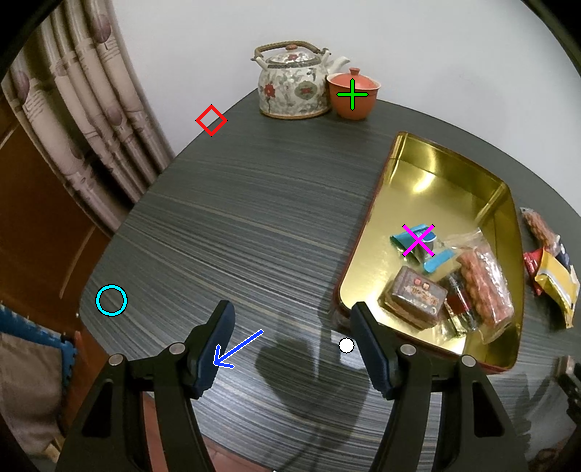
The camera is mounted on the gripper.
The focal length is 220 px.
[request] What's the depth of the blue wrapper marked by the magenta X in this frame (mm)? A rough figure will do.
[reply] 175
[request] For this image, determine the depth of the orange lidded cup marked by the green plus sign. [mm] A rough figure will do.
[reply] 269
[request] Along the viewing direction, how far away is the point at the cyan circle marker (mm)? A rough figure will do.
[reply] 190
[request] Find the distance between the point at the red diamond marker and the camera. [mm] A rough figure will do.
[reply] 587
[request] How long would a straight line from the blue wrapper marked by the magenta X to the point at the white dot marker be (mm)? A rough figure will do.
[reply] 109
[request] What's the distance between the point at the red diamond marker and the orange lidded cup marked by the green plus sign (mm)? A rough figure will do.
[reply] 491
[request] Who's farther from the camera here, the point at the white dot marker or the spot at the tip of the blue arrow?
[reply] point at the white dot marker
